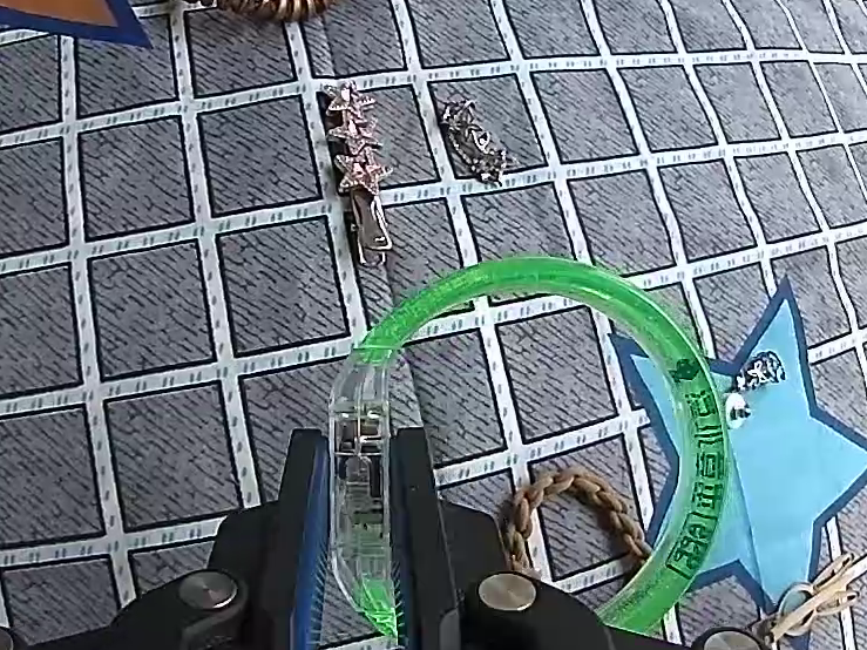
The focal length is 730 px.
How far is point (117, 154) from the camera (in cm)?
21.9
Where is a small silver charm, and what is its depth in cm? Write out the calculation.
Pixel: (486, 158)
Edges: (443, 102), (499, 181)
Size in pixels = √((499 - 443)² + (181 - 102)²) = 97 px
Physical size ≈ 3.3 cm
Distance from the camera = focal length × physical size / size in pixels = 730 × 3.3 / 97 = 24.8 cm
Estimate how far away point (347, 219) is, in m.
0.223
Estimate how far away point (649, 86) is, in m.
0.261
